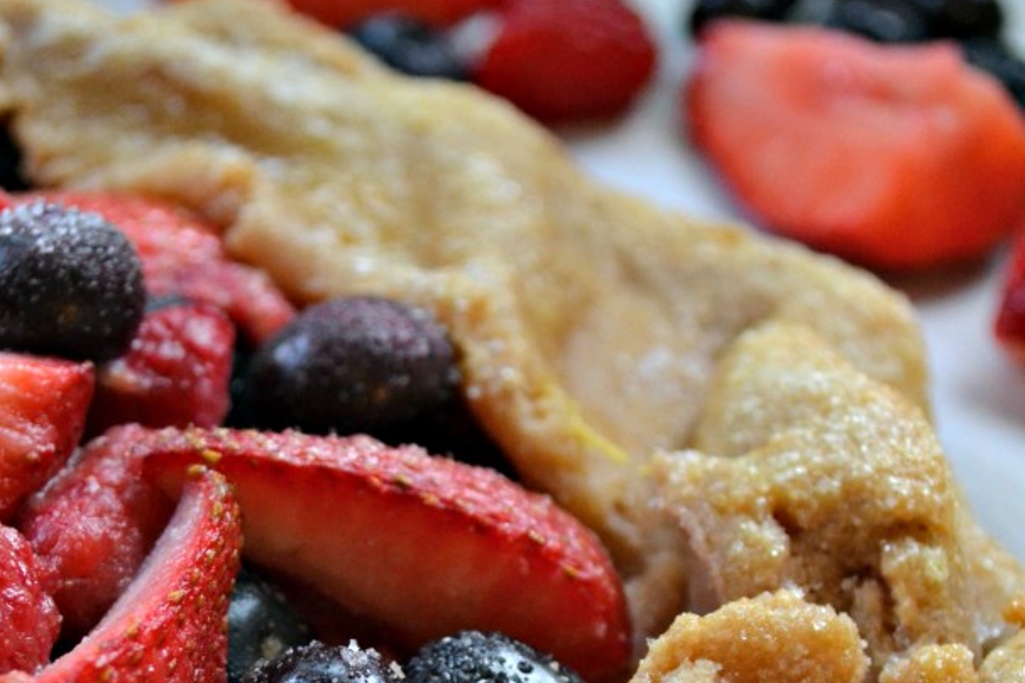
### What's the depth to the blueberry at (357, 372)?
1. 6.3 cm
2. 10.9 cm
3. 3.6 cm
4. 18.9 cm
4.

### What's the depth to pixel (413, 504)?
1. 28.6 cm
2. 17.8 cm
2.

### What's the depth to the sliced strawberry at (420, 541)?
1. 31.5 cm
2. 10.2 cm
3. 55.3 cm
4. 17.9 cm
4.

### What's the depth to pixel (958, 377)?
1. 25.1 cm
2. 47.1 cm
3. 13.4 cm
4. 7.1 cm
1.

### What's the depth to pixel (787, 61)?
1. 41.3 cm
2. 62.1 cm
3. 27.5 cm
3.

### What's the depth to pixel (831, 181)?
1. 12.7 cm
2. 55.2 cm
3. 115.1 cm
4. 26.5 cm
4.

